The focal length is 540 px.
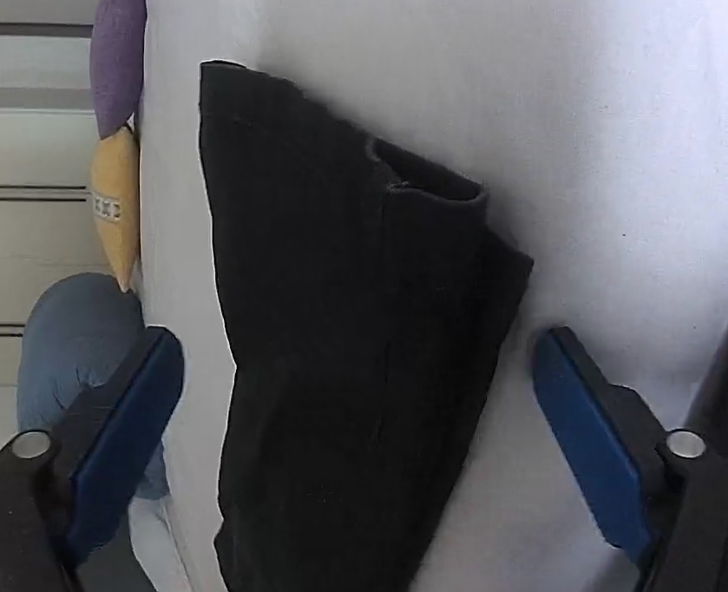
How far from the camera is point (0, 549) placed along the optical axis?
51 mm

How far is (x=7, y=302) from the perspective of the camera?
7.870ft

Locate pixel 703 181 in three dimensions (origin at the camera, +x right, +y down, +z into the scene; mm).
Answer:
(72, -21, 96)

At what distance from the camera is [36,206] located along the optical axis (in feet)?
7.46

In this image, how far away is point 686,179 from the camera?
0.326 feet

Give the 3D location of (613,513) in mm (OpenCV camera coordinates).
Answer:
(42, 39, 80)

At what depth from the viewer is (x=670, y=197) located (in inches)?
4.08

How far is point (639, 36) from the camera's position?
0.327 ft

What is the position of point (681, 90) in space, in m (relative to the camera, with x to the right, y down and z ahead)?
(0.069, -0.041, 0.095)

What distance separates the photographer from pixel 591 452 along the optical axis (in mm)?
93

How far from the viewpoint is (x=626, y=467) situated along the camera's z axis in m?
0.08

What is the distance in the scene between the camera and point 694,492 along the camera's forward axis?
0.210 ft
